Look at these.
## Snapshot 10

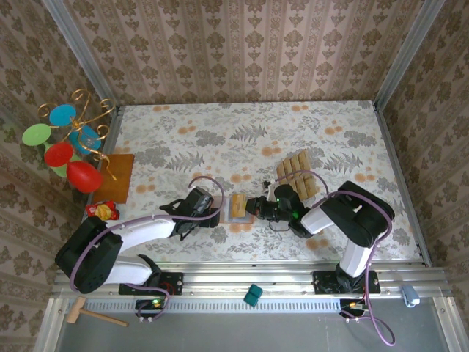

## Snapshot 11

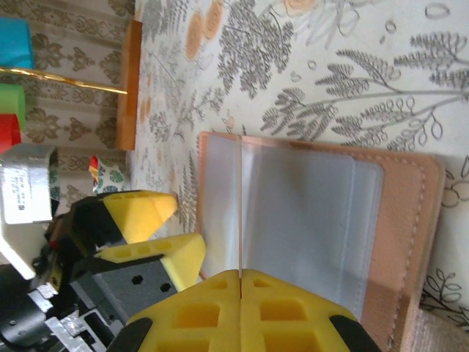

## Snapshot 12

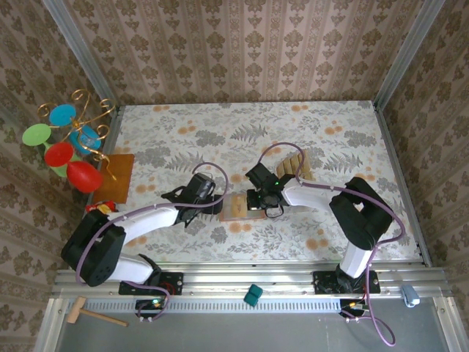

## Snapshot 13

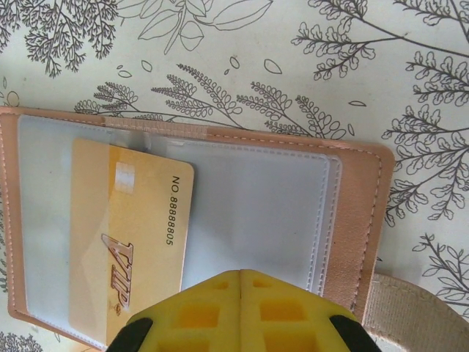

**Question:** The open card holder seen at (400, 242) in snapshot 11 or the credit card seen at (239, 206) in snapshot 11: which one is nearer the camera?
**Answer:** the open card holder

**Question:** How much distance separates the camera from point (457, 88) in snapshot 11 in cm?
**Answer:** approximately 7.3 centimeters

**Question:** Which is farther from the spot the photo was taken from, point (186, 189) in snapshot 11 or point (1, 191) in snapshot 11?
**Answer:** point (186, 189) in snapshot 11

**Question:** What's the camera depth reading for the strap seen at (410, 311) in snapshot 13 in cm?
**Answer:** approximately 8.8 centimeters

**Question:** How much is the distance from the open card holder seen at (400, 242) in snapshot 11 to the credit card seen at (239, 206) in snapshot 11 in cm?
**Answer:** approximately 8.6 centimeters

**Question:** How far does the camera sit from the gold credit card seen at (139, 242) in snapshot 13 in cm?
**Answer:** approximately 11.0 centimeters

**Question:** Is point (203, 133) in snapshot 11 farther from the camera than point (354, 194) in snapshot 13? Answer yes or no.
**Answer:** yes

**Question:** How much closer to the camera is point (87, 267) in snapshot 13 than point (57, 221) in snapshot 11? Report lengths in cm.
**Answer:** 10.1 centimeters

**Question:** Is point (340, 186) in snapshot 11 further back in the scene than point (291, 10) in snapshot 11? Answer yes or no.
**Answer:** no

